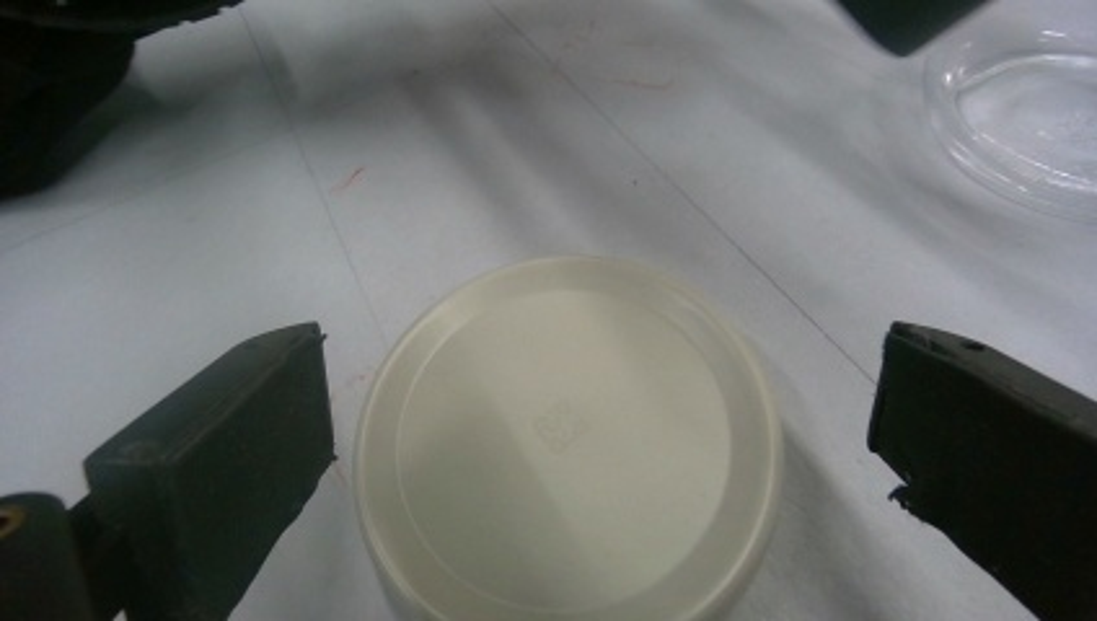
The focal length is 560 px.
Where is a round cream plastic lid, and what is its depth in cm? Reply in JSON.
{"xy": [570, 446], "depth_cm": 10.5}
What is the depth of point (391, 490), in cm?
10.4
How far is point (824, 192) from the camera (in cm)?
15.5
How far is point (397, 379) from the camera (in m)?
0.12
